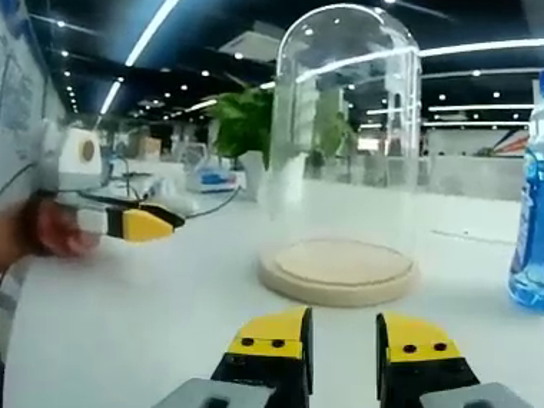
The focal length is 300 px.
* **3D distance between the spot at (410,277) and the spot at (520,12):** 377 cm
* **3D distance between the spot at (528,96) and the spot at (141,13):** 609 cm
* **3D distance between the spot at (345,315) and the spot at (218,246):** 22 cm
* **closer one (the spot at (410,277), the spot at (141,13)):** The spot at (410,277)
